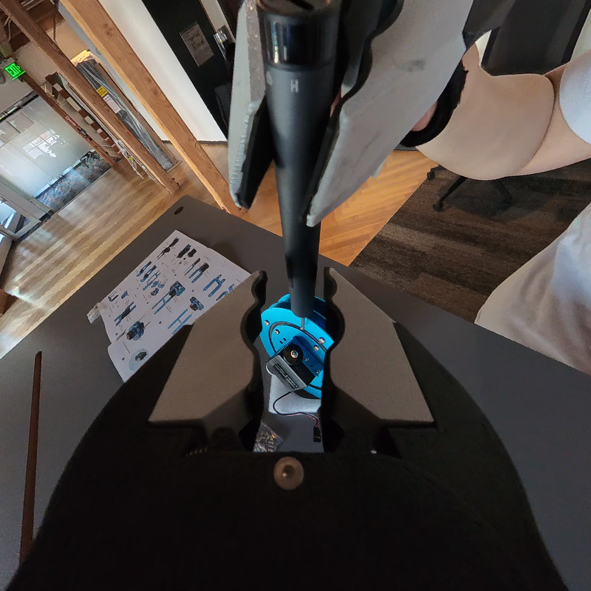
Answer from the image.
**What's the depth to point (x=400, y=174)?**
89.9 inches.

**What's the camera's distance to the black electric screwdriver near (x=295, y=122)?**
2.5 inches.

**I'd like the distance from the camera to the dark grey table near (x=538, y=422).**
8.3 inches.

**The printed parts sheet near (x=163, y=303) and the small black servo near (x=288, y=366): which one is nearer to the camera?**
The small black servo.

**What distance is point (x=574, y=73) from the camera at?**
9.5 inches.

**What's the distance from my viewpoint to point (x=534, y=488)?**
7.6 inches.

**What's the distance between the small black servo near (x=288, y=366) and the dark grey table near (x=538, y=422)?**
8.4 inches.

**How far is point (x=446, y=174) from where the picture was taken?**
81.5 inches.

